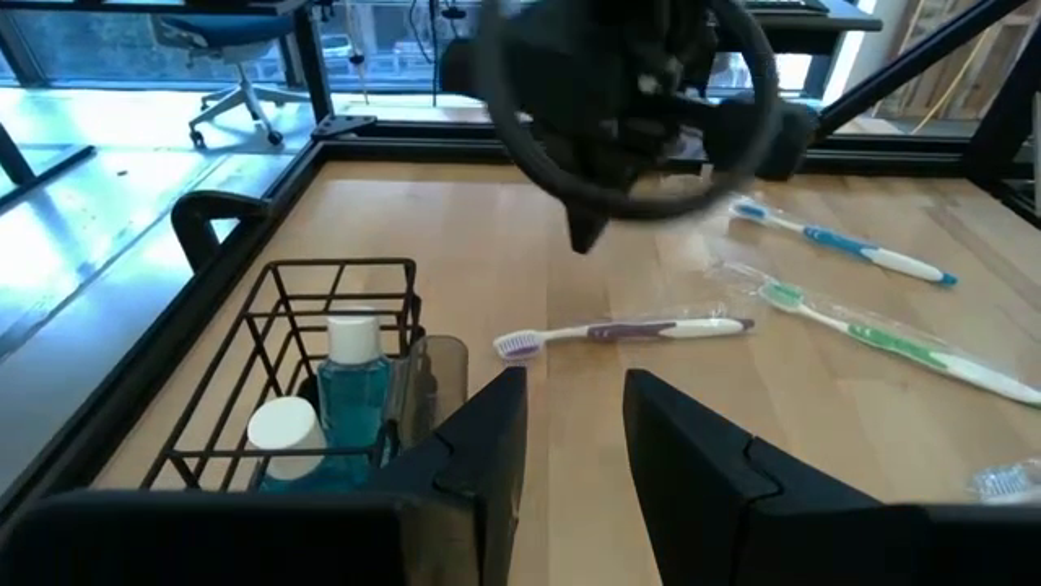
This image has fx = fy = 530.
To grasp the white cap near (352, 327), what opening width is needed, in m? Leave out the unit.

0.02

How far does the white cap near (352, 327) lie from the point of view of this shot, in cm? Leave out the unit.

23

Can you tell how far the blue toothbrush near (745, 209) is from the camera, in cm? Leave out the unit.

50

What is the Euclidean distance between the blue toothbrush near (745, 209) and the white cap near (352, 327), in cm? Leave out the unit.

41

